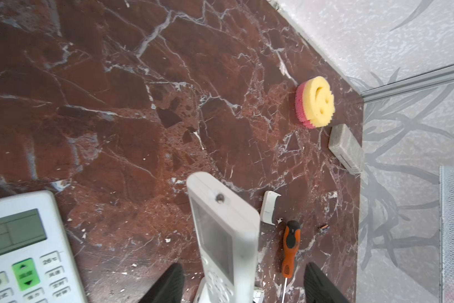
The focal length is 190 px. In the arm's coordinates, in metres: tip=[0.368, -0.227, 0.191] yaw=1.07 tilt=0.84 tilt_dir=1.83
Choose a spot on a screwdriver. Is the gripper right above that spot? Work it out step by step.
Screwdriver: pixel (292, 234)
Going straight down, the gripper lands at: (152, 221)
Offset right in the picture ≈ 0.251 m
Offset up in the picture ≈ -0.053 m
Picture right, in the arm's axes = (cos(yaw), sin(yaw)) = (cos(1.07), sin(1.07)) = (0.480, 0.877)
Picture up, in the arm's axes = (-sin(yaw), cos(yaw)) = (-0.877, 0.480)
Move = offset right × picture right + offset up × picture up = 0.251 × (0.480, 0.877) + (-0.053) × (-0.877, 0.480) = (0.167, 0.195) m
Goal = tip + move = (0.368, -0.227) + (0.167, 0.195) = (0.535, -0.032) m
Length of the move = √(0.167² + 0.195²) = 0.257 m
Lined up (within 0.02 m)? 0.257 ≥ 0.02, so no
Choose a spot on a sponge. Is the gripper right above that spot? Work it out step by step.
Sponge: pixel (314, 100)
Going straight down, the gripper lands at: (152, 221)
Offset right in the picture ≈ 0.298 m
Offset up in the picture ≈ 0.202 m
Picture right, in the arm's axes = (cos(yaw), sin(yaw)) = (cos(1.07), sin(1.07)) = (0.480, 0.877)
Picture up, in the arm's axes = (-sin(yaw), cos(yaw)) = (-0.877, 0.480)
Move = offset right × picture right + offset up × picture up = 0.298 × (0.480, 0.877) + 0.202 × (-0.877, 0.480) = (-0.034, 0.358) m
Goal = tip + move = (0.368, -0.227) + (-0.034, 0.358) = (0.334, 0.131) m
Length of the move = √((-0.034)² + 0.358²) = 0.360 m
Lined up (within 0.02 m)? 0.360 ≥ 0.02, so no
